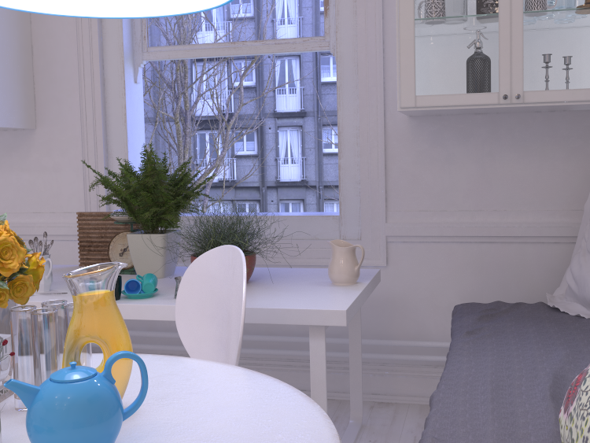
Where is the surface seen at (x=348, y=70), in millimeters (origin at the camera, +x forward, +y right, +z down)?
(3043, 237, -663)

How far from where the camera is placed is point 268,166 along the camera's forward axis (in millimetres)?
6627

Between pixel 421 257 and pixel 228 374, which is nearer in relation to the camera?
pixel 228 374

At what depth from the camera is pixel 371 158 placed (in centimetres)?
301

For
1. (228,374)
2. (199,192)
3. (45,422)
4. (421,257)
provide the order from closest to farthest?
(45,422), (228,374), (199,192), (421,257)

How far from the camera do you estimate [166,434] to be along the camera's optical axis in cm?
116

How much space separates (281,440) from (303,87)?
220 inches

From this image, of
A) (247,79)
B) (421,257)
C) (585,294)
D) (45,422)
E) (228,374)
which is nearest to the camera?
(45,422)

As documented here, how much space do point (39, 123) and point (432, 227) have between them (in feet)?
6.37

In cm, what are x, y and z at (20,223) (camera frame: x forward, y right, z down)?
(348, -135, 1)

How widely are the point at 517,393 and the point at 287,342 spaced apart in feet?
5.26

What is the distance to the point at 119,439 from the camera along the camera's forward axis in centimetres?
114

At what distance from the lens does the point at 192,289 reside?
2.00 meters

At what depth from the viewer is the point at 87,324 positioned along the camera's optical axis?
1.22 metres

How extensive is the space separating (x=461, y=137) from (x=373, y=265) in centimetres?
67

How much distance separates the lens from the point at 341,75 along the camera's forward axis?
3.05m

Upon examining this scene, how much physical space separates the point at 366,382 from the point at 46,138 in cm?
191

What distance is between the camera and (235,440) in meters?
1.12

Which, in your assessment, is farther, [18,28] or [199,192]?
[18,28]

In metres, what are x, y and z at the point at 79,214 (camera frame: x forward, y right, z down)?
(3.05, -0.93, -0.03)

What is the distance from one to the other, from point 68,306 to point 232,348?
614 mm

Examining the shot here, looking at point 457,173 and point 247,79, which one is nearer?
point 457,173

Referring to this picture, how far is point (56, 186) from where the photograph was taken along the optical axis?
3.43 metres
